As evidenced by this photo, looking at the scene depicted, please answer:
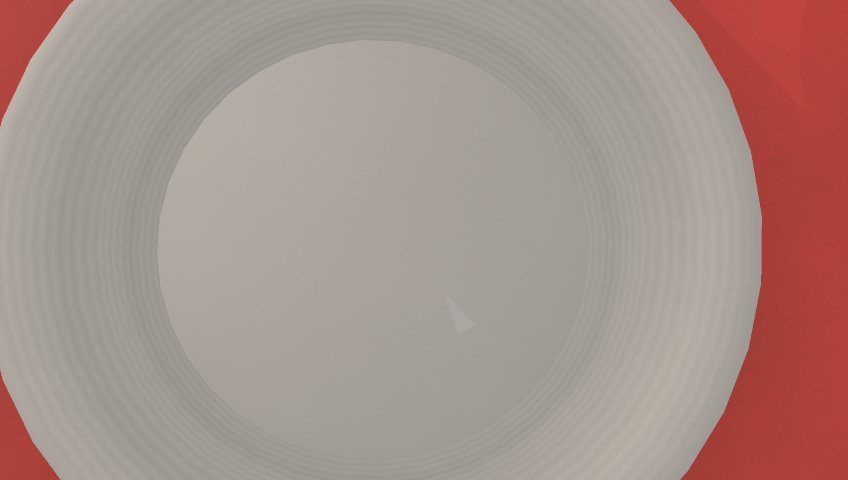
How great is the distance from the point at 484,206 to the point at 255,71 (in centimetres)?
5.7

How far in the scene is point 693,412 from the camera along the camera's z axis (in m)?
0.460

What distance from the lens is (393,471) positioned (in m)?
0.467

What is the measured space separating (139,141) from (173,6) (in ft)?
0.096

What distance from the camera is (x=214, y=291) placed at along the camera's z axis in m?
0.476

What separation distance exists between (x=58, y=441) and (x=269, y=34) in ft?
0.319

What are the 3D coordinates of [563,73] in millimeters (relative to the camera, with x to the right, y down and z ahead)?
(29, -35, 483)

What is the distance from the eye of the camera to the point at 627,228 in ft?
1.560

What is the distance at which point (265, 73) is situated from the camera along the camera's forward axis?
487mm

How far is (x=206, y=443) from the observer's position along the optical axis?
0.465m

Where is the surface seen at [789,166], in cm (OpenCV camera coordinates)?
(7.8, -1.6, 48.7)

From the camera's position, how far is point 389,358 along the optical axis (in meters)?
0.473

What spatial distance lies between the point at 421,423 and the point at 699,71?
9.3cm

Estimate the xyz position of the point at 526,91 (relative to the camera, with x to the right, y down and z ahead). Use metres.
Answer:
(0.022, -0.031, 0.485)

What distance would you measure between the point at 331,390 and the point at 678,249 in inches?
3.03

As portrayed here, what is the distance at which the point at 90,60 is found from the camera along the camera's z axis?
478mm

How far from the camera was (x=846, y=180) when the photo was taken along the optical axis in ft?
1.596

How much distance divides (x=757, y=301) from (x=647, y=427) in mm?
34
